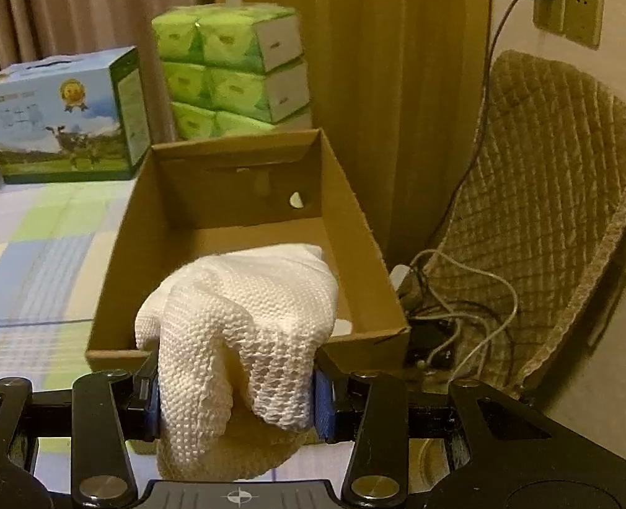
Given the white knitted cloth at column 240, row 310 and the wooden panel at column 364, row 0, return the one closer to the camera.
The white knitted cloth

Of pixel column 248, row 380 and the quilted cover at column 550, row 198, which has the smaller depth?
Pixel column 248, row 380

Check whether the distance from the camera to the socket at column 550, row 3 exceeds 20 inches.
Yes

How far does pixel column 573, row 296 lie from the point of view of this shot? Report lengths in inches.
24.1 inches

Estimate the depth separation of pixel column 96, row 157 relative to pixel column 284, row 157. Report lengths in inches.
5.3 inches

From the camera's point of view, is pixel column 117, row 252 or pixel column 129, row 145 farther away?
Pixel column 129, row 145

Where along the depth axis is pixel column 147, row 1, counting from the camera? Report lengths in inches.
52.6 inches

